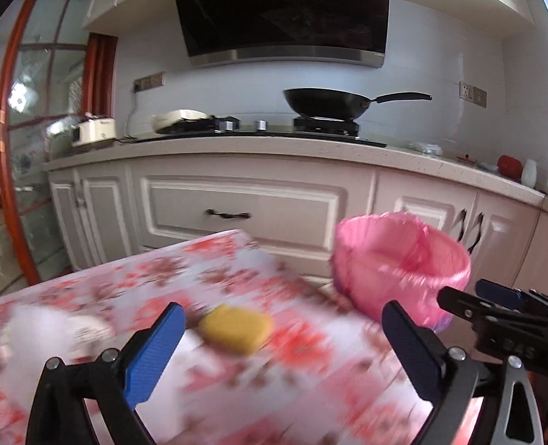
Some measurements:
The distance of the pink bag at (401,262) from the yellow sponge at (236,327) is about 38.2 cm.
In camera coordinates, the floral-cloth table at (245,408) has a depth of 16.8 cm.
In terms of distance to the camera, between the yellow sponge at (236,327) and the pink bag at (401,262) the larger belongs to the pink bag.
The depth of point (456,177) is 43.2 cm.
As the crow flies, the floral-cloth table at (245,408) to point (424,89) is 124.8 cm.
